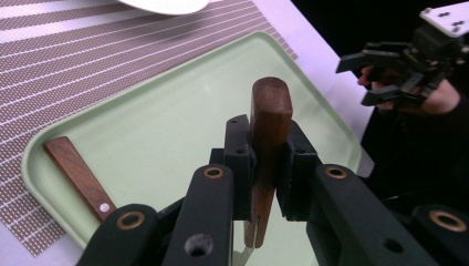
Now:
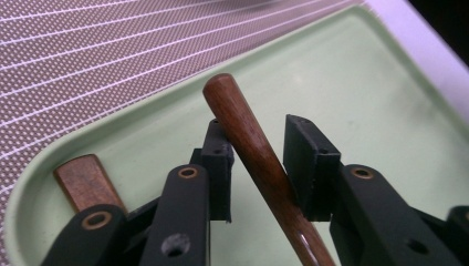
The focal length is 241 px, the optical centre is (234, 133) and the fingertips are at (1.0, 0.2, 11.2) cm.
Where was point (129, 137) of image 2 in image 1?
[88, 127]
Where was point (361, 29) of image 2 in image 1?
[264, 48]
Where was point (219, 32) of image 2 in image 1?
[149, 57]
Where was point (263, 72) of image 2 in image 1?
[181, 84]
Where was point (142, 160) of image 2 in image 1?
[96, 140]
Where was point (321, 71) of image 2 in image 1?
[226, 81]
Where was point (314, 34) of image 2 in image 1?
[223, 54]
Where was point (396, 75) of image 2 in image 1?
[291, 83]
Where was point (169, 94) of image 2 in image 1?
[112, 101]
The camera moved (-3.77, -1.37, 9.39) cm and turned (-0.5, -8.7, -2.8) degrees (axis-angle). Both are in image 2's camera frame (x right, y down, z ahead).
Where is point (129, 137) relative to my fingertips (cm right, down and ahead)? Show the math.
Same point in image 1: (88, 127)
Lens distortion: small
Without the rotation = (88, 127) rotated by (0.5, 8.7, 2.8) degrees = (135, 120)
Disparity in y = 120 − 137 = -17 px
Pixels from centre = 120 − 133 = -13 px
Depth = (focal length × move down − pixels from centre × move ahead) ÷ disparity = (241 × (-1.37) − (-13) × 9.39) ÷ (-17) = (-330.17 − (-122.07)) ÷ (-17) = -208.1 ÷ (-17) = 12.2 cm
Right of the camera = (x − centre x) × depth ÷ focal length = (129 − 234) × 12.2 ÷ 241 = -5.3 cm
Down from the camera = (y − centre y) × depth ÷ focal length = (137 − 133) × 12.2 ÷ 241 = 0.2 cm
Offset = (right, down, depth) − fingertips = (-5.3, 0.2, 12.2) − (1.0, 0.2, 11.2) = (-6.3, 0.0, 1.0) cm
Between the fingers? no
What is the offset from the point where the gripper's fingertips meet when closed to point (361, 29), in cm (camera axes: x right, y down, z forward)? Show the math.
Same point in image 1: (264, 48)
Lens distortion: small
Without the rotation = (264, 48) rotated by (0.5, 8.7, 2.8) degrees = (307, 45)
Disparity in x = 307 − 361 = -54 px
Pixels from centre = 307 − 234 = 73 px
Depth = (focal length × move right − pixels from centre × move ahead) ÷ disparity = (241 × (-3.77) − 73 × 9.39) ÷ (-54) = (-908.57 − 685.47) ÷ (-54) = -1594.04 ÷ (-54) = 29.5 cm
Right of the camera ≈ 15.7 cm
Down from the camera ≈ -12.8 cm
Offset = (right, down, depth) − fingertips = (15.7, -12.8, 29.5) − (1.0, 0.2, 11.2) = (14.7, -13.0, 18.3) cm
Between the fingers? no
